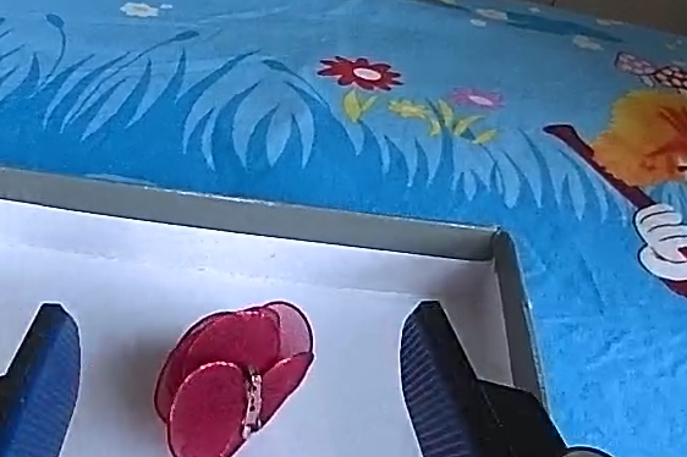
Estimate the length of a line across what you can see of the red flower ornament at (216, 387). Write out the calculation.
Actual size ≈ 4.8 cm
Edges: (166, 443), (293, 304)
Size in the image = √((293 - 166)² + (443 - 304)²) = 188 px
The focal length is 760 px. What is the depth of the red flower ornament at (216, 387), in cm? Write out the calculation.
Depth = focal length · actual size / size in the image = 760 · 4.8 / 188 = 19.4 cm
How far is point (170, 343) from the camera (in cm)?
22.2
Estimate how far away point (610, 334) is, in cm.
23.8
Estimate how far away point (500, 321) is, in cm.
21.5
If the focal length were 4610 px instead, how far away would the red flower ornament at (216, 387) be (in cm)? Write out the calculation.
Depth = focal length · actual size / size in the image = 4610 · 4.8 / 188 = 117.7 cm
